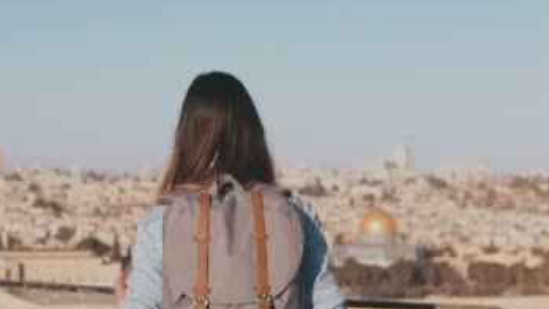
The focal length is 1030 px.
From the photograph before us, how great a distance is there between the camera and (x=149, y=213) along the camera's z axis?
207 centimetres

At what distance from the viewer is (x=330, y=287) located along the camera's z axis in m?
2.11

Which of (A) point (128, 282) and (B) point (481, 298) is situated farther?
(B) point (481, 298)

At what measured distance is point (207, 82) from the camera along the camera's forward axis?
2.13 m

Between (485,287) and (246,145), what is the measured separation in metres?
53.3

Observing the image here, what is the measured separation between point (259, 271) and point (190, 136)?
0.34 meters

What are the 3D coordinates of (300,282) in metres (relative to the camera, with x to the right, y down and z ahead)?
(0.05, 0.25, 2.04)

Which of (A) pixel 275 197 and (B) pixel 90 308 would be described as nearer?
(A) pixel 275 197

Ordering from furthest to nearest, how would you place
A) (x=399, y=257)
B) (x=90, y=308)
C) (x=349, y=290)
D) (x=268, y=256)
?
(x=399, y=257)
(x=349, y=290)
(x=90, y=308)
(x=268, y=256)

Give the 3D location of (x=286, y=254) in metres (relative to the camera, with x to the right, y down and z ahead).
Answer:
(0.02, 0.19, 1.97)

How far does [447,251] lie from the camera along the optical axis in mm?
70525

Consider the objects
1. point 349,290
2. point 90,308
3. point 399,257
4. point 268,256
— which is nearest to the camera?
point 268,256

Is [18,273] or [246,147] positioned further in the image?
[18,273]

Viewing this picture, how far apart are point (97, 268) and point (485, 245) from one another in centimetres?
3537

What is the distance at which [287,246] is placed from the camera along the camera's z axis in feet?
6.48

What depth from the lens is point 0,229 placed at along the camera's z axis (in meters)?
76.7

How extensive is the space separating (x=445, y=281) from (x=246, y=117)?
179 ft

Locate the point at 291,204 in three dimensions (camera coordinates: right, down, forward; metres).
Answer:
(0.03, 0.10, 2.05)

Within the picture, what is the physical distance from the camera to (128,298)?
206 centimetres

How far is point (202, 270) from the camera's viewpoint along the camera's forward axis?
6.32 feet

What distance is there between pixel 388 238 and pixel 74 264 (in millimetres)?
17295

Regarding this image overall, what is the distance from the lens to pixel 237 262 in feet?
6.36

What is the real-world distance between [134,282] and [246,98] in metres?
0.44
